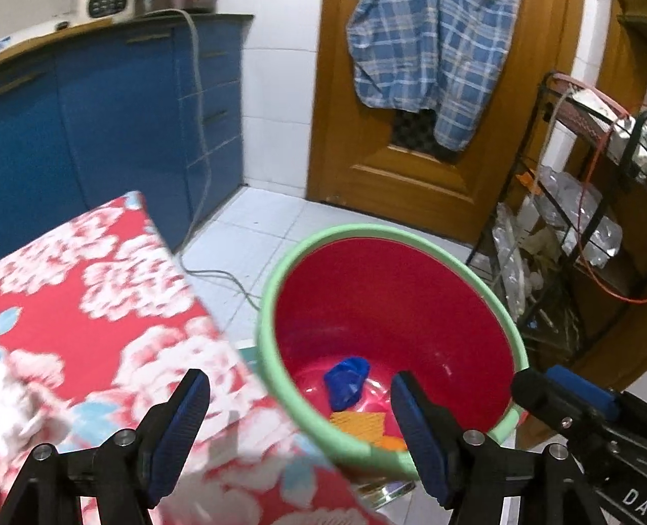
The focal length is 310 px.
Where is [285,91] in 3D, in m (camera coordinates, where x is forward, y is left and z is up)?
(1.067, 0.133, 0.662)

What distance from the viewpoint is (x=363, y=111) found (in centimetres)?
102.1

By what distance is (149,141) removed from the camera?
0.715 metres

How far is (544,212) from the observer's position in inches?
19.64

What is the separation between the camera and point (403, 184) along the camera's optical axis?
1168 mm

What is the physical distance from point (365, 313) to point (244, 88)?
3.579ft

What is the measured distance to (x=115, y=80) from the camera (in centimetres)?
51.7

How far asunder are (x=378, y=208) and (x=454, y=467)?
1256 mm

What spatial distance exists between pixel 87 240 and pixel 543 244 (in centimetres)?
101.5

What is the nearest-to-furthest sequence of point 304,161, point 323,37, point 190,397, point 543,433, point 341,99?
point 190,397 → point 543,433 → point 323,37 → point 341,99 → point 304,161

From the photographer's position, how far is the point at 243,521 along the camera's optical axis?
0.114 metres

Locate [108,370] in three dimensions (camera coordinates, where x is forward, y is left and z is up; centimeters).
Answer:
(16.3, 14.3, -6.9)

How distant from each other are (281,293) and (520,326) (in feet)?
1.587

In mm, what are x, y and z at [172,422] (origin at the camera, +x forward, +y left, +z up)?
(74, 43, -46)

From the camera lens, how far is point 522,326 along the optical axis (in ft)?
1.628

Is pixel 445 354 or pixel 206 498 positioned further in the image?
pixel 445 354

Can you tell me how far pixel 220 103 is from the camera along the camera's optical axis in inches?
38.80

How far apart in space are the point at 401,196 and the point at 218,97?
0.785 m

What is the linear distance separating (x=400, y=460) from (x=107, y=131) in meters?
0.811

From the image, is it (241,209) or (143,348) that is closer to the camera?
(143,348)

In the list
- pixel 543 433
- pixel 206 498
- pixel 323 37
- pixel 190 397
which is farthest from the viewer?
pixel 323 37

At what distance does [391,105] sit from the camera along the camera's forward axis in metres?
0.936

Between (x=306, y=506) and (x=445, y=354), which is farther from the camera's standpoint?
(x=445, y=354)
